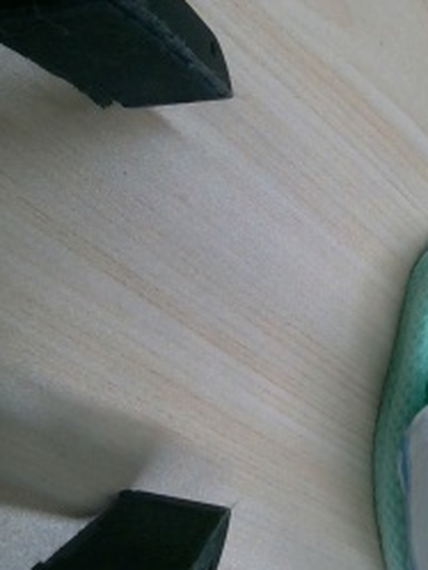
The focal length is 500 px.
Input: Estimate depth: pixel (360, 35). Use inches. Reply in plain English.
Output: I'd say 5.0 in.
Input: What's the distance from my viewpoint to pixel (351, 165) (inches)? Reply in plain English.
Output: Estimated at 5.0 in.
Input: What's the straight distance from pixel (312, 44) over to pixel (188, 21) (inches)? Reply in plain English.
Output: ~2.4 in
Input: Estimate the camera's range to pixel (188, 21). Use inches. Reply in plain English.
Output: About 2.8 in.
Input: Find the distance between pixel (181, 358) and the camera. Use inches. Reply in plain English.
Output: The depth is 4.3 in.
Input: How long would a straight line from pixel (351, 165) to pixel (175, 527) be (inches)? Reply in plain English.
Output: Somewhere around 3.7 in.
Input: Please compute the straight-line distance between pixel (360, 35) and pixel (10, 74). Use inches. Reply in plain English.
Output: Around 3.5 in.
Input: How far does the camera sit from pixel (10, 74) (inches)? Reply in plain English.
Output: Maybe 3.6 in.
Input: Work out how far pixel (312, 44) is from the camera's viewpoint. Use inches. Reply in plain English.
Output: I'd estimate 4.7 in.
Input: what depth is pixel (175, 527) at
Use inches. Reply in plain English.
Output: Approximately 3.3 in.
